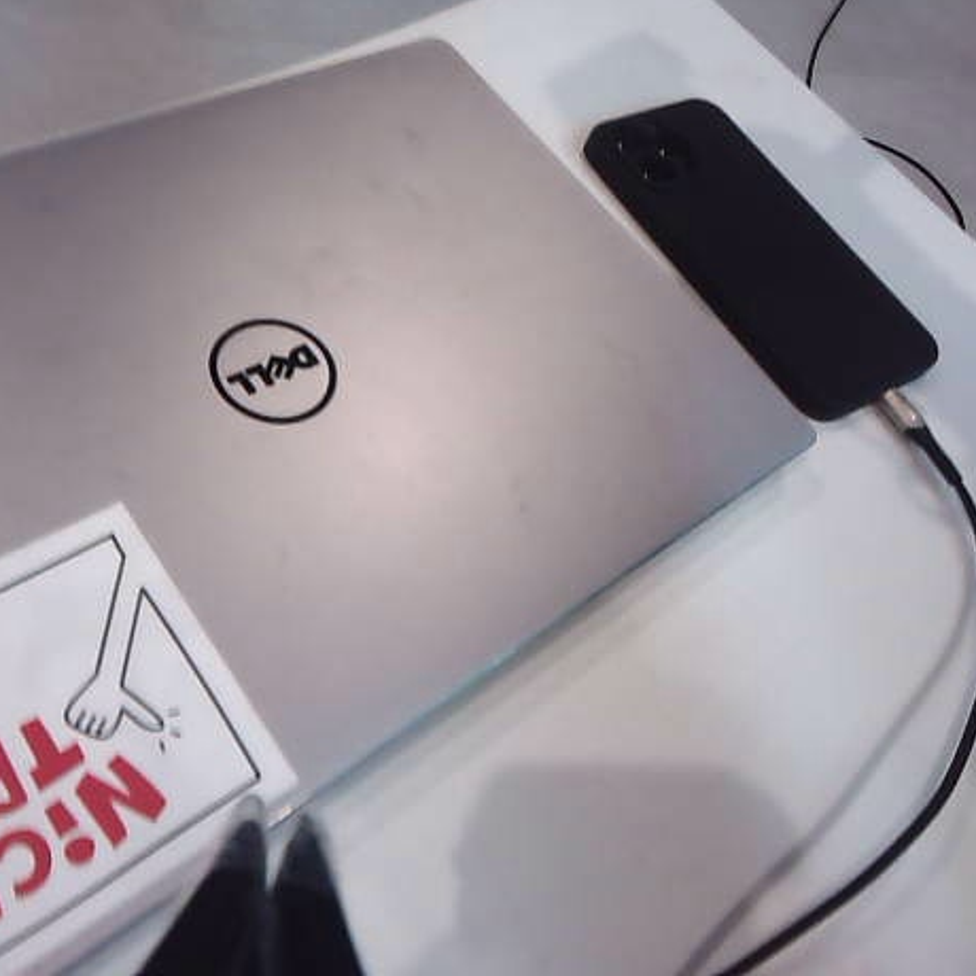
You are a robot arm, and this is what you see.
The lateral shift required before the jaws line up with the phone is 0.166 m right.
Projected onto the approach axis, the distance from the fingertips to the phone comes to 0.330 m.
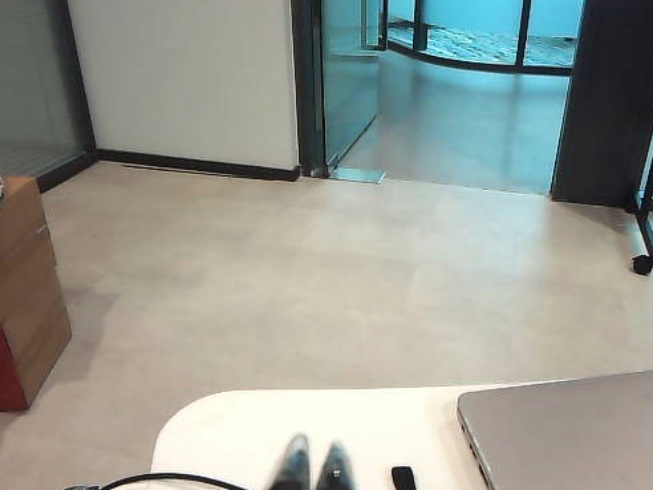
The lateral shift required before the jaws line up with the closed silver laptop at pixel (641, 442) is 0.179 m right.
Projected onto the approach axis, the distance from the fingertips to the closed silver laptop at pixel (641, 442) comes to 0.211 m.
